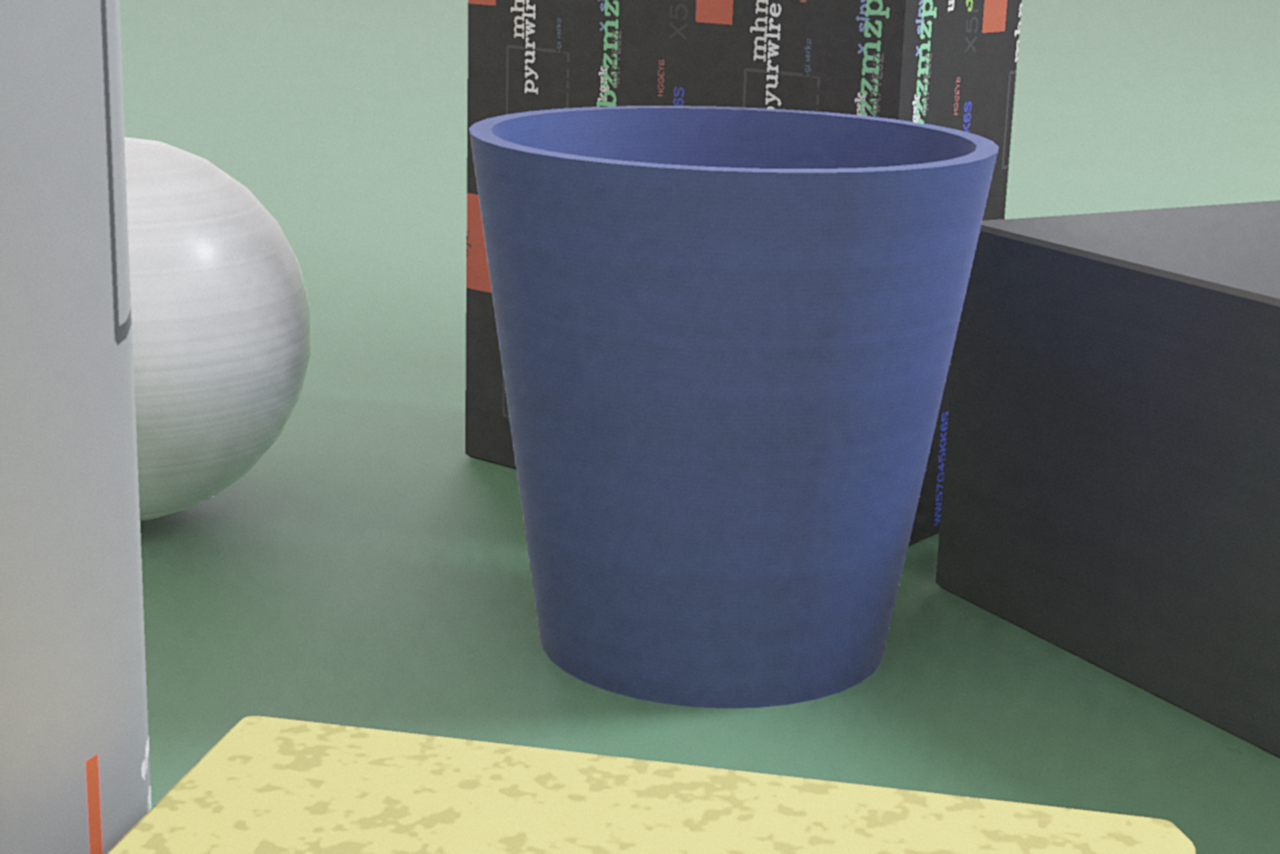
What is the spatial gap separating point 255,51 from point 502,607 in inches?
40.81

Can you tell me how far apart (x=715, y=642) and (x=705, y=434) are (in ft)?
0.103

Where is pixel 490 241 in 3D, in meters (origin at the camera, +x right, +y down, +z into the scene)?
(-0.021, -0.026, 0.273)

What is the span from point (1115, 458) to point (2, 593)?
169 millimetres

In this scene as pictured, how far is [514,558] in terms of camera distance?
334 millimetres

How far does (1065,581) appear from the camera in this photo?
0.297 meters

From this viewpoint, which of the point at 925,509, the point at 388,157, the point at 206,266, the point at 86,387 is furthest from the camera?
the point at 388,157

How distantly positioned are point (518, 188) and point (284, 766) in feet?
0.319

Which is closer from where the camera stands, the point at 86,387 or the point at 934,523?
the point at 86,387

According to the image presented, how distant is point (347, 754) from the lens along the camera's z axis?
19.2cm

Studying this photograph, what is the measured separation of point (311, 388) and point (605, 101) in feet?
0.402

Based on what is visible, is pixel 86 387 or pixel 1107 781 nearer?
pixel 86 387

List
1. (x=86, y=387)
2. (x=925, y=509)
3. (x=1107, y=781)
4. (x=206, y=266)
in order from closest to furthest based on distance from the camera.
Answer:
1. (x=86, y=387)
2. (x=1107, y=781)
3. (x=206, y=266)
4. (x=925, y=509)

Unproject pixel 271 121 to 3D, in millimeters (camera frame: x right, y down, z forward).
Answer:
(-172, -143, 919)

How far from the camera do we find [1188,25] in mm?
1868

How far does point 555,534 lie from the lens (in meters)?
0.277

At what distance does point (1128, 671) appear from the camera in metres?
0.287

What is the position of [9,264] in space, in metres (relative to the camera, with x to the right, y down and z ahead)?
(-0.053, -0.014, 0.165)

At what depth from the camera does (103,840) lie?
0.188 meters

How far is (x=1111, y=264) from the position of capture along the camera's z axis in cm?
28.1

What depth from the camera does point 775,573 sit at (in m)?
0.267

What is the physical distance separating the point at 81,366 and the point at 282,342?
0.156 metres

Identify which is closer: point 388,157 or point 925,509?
point 925,509
